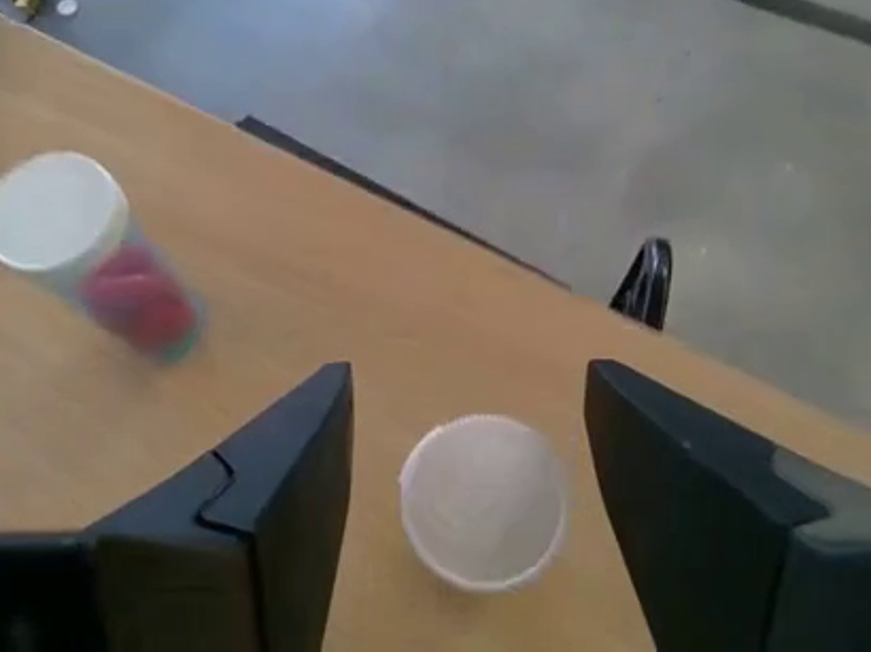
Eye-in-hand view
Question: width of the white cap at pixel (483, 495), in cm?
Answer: Approximately 2.5 centimetres

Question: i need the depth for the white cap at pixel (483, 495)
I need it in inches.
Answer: Approximately 4.2 inches

